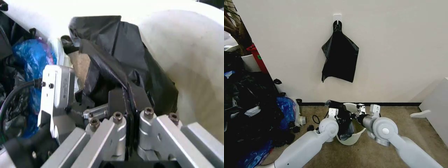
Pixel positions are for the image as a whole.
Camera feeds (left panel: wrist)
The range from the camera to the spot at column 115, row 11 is 46.7 centimetres.
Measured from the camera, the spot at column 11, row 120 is 47.6 centimetres away.
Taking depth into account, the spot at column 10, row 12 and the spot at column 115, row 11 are 49.6 centimetres apart.
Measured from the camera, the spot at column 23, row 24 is 58.7 centimetres away.
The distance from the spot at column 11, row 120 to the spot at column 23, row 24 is 37.0 centimetres.
